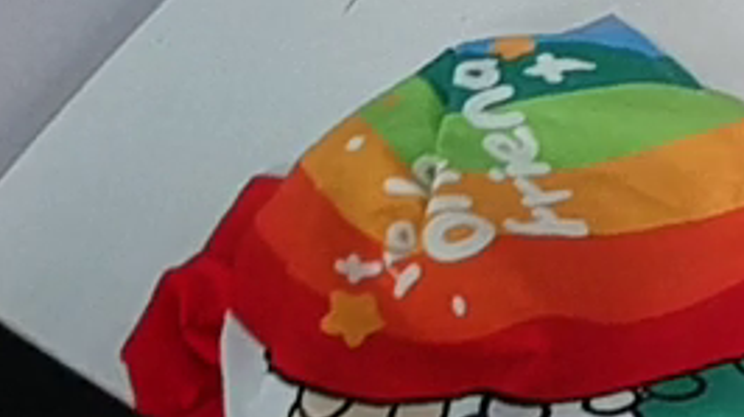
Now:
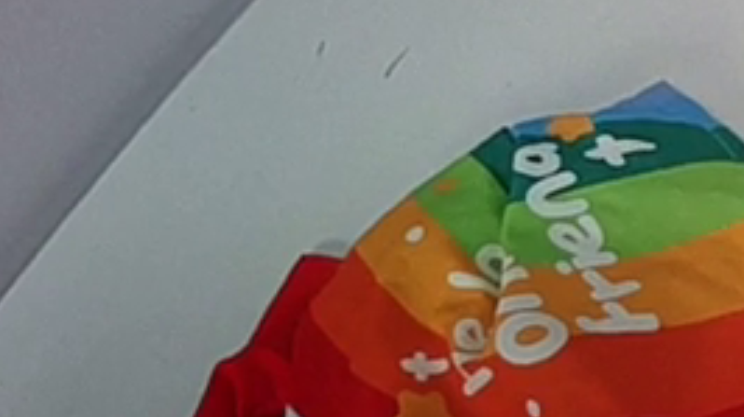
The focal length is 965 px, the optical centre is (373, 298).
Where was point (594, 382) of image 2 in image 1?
[518, 278]
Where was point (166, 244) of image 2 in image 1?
[124, 168]
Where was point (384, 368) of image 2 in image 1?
[319, 269]
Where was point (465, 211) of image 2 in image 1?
[405, 121]
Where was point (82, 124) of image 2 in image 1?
[50, 53]
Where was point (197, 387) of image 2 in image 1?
[143, 297]
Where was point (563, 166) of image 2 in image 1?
[502, 80]
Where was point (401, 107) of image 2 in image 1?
[358, 39]
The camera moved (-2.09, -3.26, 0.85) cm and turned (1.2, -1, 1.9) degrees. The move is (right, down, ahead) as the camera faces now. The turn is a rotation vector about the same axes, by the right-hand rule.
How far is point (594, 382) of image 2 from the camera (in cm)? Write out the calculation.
Match in image 1: (518, 278)
Lens distortion: small
With the camera's turn undone = (518, 278) rotated by (-1.2, 1, -1.9) degrees = (535, 293)
Disparity in y = 293 − 382 = -89 px
Pixels from centre = 293 − 298 = -5 px
Depth = (focal length × move down − pixels from centre × move ahead) / disparity = (965 × (-3.26) − (-5) × 0.85) / (-89) = (-3145.9 − (-4.25)) / (-89) = -3141.65 / (-89) = 35.3 cm
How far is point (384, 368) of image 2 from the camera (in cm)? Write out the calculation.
Match in image 1: (319, 269)
Lens distortion: small
With the camera's turn undone = (319, 269) rotated by (-1.2, 1, -1.9) degrees = (335, 291)
Disparity in y = 291 − 368 = -77 px
Pixels from centre = 291 − 298 = -7 px
Depth = (focal length × move down − pixels from centre × move ahead) / disparity = (965 × (-3.26) − (-7) × 0.85) / (-77) = (-3145.9 − (-5.95)) / (-77) = -3139.95 / (-77) = 40.8 cm
